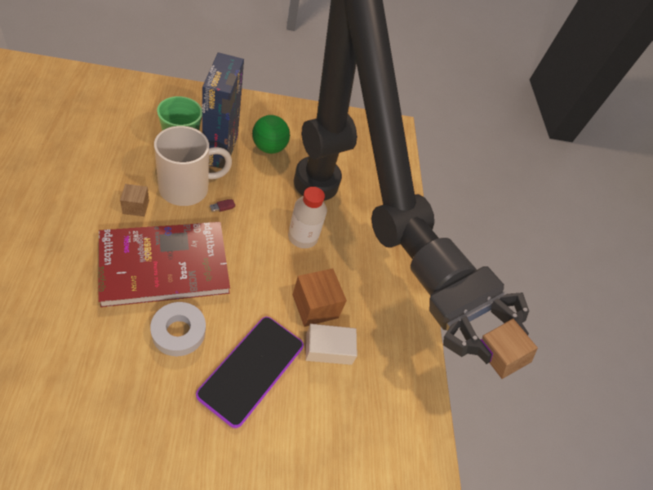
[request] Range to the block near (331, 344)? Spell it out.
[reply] seven hundred two millimetres
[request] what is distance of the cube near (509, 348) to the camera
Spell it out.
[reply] five hundred eighty-one millimetres
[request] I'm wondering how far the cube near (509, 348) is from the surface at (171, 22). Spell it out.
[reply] two thousand two hundred fifty-three millimetres
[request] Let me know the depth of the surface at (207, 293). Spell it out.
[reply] seven hundred forty millimetres
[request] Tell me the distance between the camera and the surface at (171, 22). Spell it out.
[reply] two thousand three hundred twenty-two millimetres
